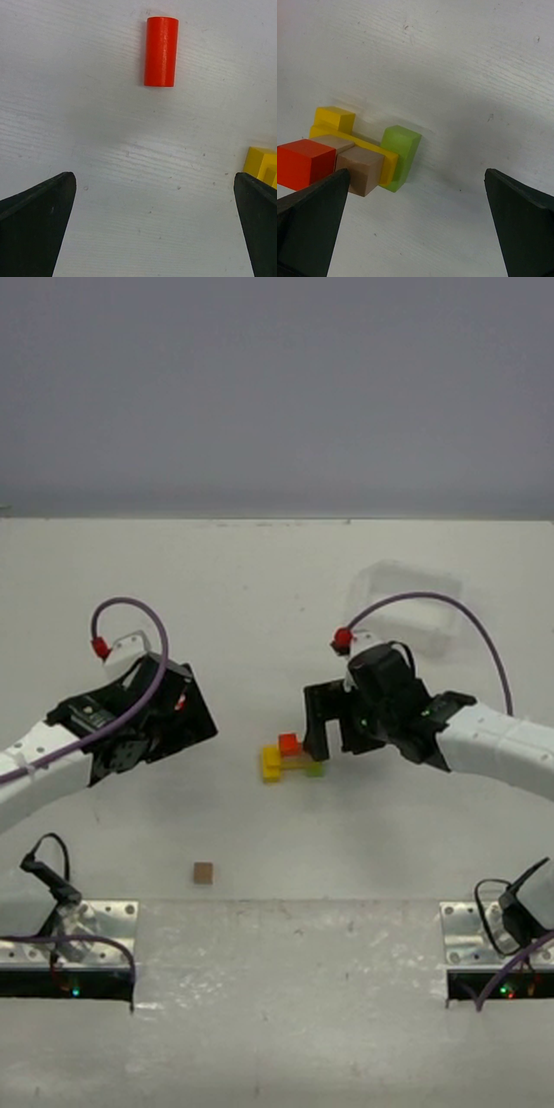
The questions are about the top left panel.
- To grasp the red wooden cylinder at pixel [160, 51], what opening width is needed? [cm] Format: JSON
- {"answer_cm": 2.4}
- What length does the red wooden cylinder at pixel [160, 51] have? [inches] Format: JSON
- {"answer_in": 2.0}
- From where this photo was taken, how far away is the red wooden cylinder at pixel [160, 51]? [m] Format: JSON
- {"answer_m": 0.199}
